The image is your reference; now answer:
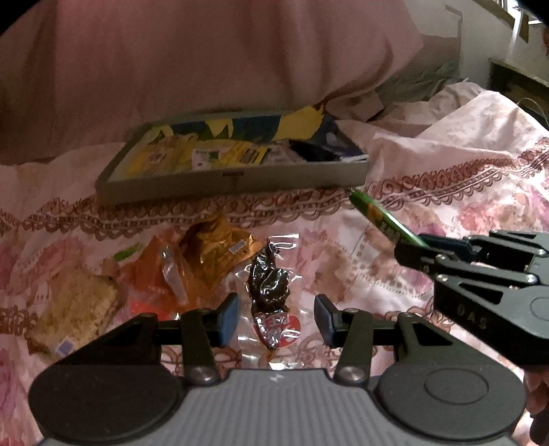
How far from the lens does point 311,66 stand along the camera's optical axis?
42.7cm

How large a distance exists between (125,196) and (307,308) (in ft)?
0.84

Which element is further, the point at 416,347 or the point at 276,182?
the point at 276,182

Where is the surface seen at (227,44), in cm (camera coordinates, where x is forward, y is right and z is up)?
(42.4, -10.9, 41.8)

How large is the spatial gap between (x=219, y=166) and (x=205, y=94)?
298mm

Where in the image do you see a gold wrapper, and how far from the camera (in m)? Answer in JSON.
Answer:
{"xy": [216, 250], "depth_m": 0.223}

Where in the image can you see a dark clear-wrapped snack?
(269, 280)

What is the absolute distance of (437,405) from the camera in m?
0.04

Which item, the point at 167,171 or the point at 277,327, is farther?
the point at 167,171

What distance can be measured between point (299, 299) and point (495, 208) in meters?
0.33

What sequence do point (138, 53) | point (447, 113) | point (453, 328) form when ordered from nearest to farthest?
1. point (453, 328)
2. point (138, 53)
3. point (447, 113)

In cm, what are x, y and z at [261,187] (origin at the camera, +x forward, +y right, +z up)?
(29.7, -1.9, 6.0)

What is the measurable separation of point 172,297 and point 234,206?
0.441ft

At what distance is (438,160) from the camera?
31.0 cm

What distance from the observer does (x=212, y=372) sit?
6.1cm

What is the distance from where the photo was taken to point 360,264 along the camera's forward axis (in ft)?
0.79

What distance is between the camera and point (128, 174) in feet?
1.09

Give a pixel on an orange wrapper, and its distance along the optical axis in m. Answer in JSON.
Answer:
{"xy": [165, 271], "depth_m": 0.205}

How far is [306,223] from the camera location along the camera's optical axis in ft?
0.91

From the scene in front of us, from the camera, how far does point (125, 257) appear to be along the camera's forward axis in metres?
0.25
